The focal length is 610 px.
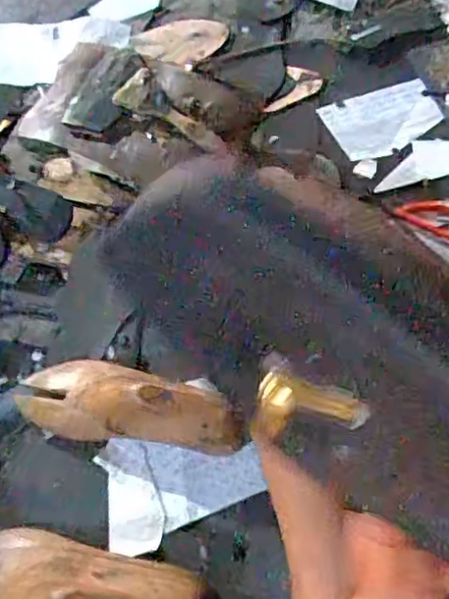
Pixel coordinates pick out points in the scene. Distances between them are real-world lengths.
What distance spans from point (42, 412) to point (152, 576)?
0.20 meters

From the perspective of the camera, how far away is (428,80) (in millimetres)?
796

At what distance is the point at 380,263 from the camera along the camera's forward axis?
688 millimetres

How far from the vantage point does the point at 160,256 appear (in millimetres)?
733

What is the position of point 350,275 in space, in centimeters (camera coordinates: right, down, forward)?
(14.5, -2.9, 69.5)

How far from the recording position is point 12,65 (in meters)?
0.95

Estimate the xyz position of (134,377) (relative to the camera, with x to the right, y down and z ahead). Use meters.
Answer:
(-0.086, 0.073, 0.595)

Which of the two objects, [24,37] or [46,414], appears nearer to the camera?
[46,414]

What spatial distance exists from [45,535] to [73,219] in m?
0.35

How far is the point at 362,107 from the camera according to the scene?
2.596 feet

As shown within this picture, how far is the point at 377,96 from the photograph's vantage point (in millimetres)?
796

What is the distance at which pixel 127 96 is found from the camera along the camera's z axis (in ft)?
2.28

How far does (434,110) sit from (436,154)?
73 millimetres

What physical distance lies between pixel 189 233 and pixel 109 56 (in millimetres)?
252

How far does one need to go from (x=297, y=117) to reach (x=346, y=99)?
3.11 inches

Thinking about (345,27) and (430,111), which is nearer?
(430,111)

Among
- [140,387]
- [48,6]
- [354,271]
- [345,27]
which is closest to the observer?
[140,387]

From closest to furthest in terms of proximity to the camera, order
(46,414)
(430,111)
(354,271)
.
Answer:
(46,414) → (354,271) → (430,111)

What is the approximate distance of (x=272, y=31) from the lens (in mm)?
899

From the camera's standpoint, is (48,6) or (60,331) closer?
(60,331)

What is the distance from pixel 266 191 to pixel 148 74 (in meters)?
0.20

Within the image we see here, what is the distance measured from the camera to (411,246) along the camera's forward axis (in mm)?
685

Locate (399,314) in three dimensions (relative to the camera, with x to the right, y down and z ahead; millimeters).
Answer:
(194, 16, 669)
